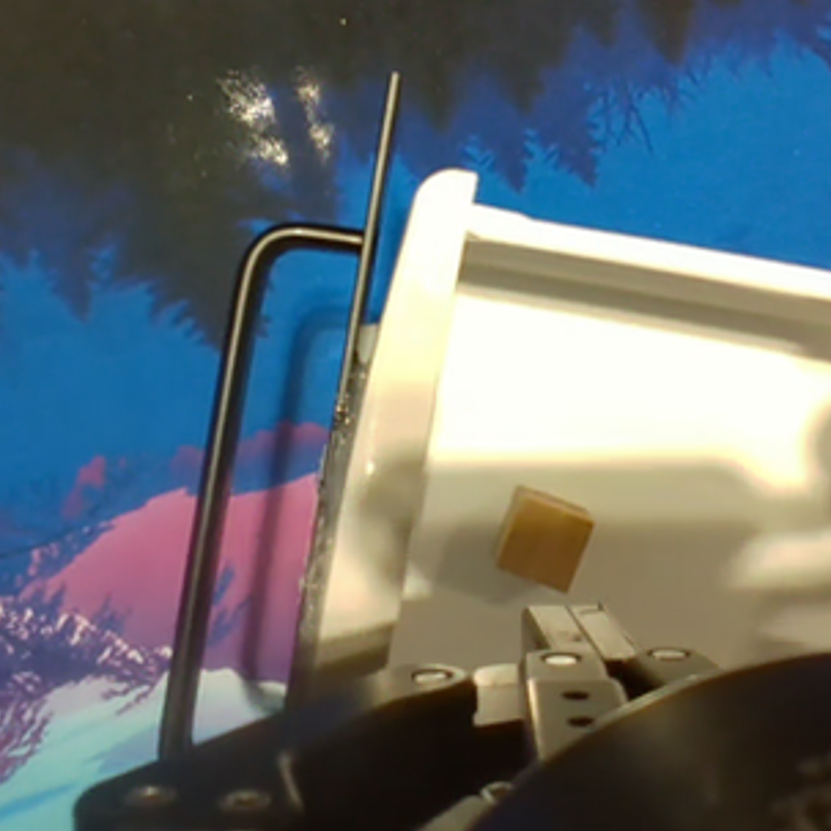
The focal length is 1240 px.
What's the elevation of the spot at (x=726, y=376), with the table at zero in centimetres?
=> It's 10.3 cm up.
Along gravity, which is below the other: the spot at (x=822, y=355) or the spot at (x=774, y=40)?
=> It's the spot at (x=774, y=40).
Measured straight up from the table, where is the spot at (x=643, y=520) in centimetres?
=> It's 10.7 cm up.
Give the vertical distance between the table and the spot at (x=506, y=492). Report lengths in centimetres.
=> It's 10.7 cm up.
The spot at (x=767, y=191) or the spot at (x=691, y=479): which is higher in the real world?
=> It's the spot at (x=691, y=479).
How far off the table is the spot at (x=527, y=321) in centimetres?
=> It's 10.4 cm up.
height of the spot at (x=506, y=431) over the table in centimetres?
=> It's 10.6 cm up.
